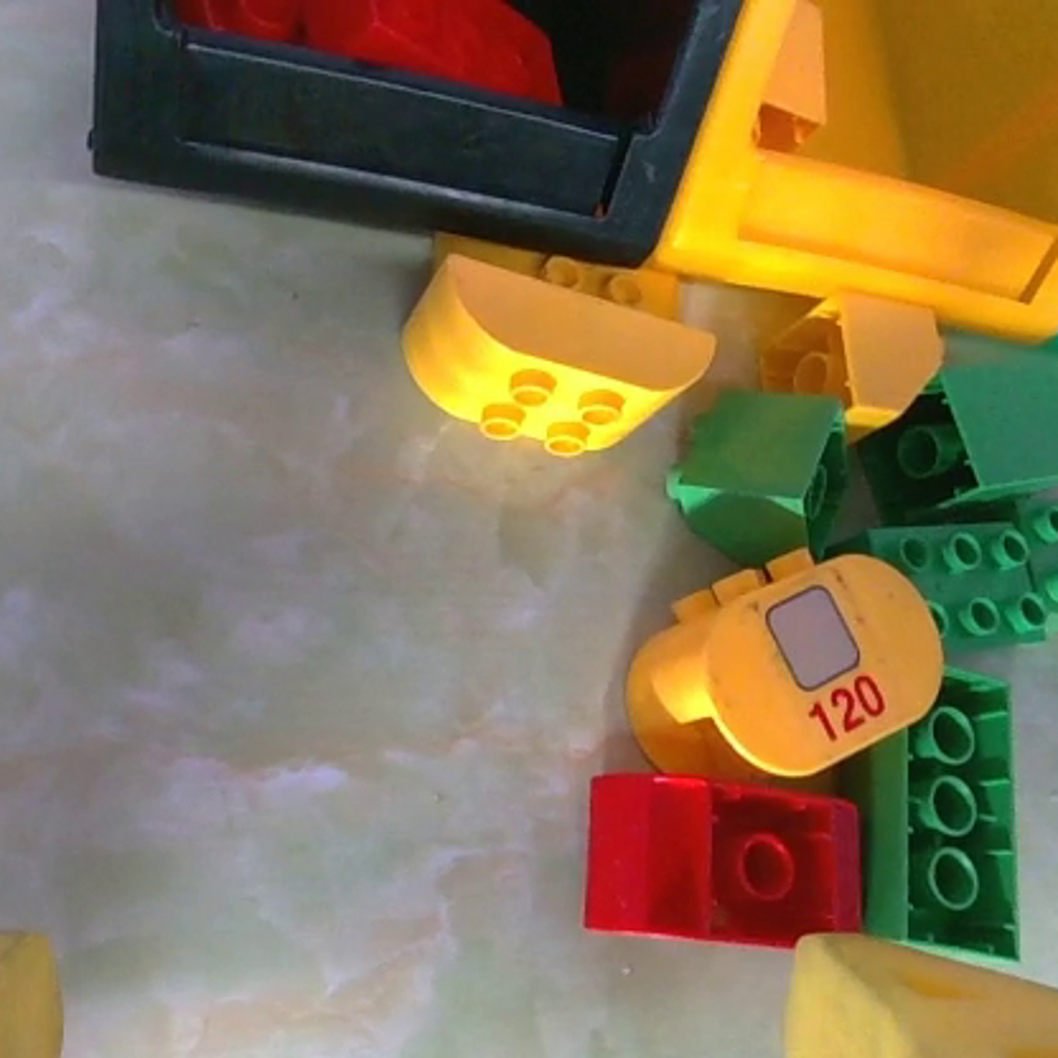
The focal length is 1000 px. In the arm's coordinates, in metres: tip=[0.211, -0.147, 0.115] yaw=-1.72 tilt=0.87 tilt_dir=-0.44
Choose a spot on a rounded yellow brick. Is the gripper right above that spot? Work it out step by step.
Rounded yellow brick: pixel (553, 352)
Going straight down, the gripper lands at: (241, 925)
Gap right in the picture ≈ 0.050 m
Gap up in the picture ≈ 0.113 m
Picture right, in the arm's axes = (cos(yaw), sin(yaw)) = (cos(-1.72), sin(-1.72)) = (-0.149, -0.989)
Picture up, in the arm's axes = (-sin(yaw), cos(yaw)) = (0.989, -0.149)
Move = gap right × picture right + gap up × picture up = 0.050 × (-0.149, -0.989) + 0.113 × (0.989, -0.149) = (0.104, -0.066) m
Target = tip + move = (0.211, -0.147) + (0.104, -0.066) = (0.315, -0.213) m
Distance to move = √(0.104² + (-0.066)²) = 0.123 m
Lined up (within 0.02 m)? 0.123 ≥ 0.02, so no
